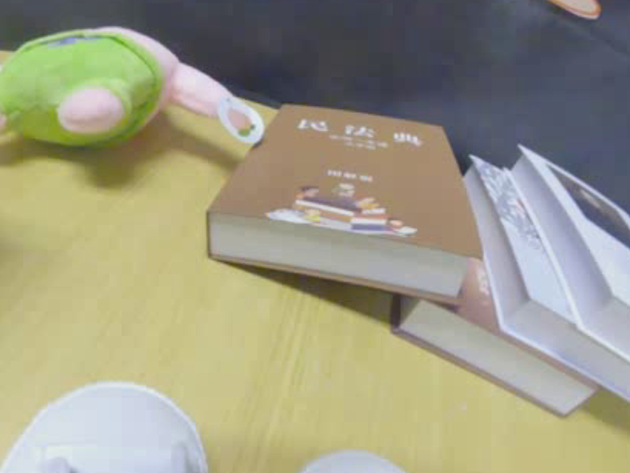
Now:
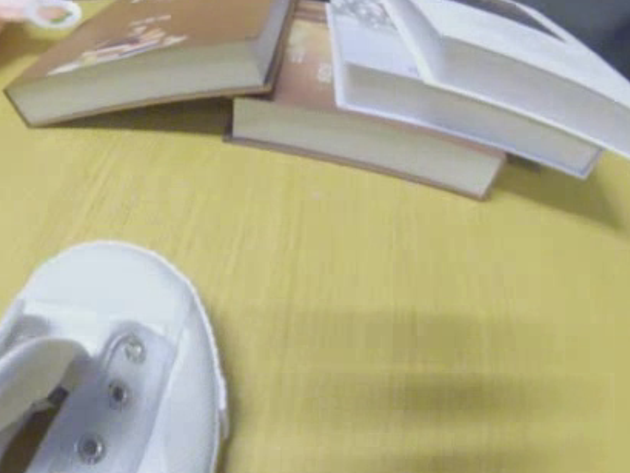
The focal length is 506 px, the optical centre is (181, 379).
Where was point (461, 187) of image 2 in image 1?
[554, 406]
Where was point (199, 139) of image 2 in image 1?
[370, 323]
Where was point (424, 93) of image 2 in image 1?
[564, 330]
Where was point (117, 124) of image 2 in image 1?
[297, 283]
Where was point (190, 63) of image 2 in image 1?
[407, 258]
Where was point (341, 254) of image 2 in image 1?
[477, 464]
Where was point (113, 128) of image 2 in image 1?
[293, 287]
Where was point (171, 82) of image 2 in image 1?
[378, 268]
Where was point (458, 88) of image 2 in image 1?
[594, 334]
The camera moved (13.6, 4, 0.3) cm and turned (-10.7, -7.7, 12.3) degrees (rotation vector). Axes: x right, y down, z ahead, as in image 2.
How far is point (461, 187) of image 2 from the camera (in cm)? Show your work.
In image 1: (554, 406)
Lens distortion: too large to triangulate
Depth by eye ≈ 24.8 cm
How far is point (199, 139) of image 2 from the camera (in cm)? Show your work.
In image 1: (370, 323)
Lens distortion: too large to triangulate
Depth by eye ≈ 27.8 cm
